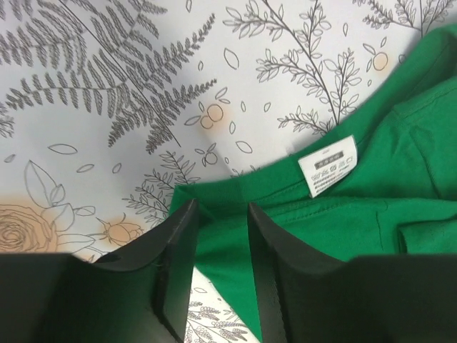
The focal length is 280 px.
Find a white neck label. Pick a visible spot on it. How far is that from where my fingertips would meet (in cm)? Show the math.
Where the fingertips would meet: pixel (220, 208), depth ≈ 14.9 cm
White neck label: pixel (328, 164), depth ≈ 15.3 cm
Forward = object depth - fingertip depth = 15.3 - 14.9 = 0.4 cm
Right of the fingertips ≈ 5.9 cm
Down from the fingertips ≈ -2.3 cm
Total distance = √(forward² + right² + down²) = √(0.4² + 5.9² + (-2.3)²) = 6.3 cm
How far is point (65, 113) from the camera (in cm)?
12.9
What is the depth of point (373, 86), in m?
0.153
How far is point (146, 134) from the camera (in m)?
0.140
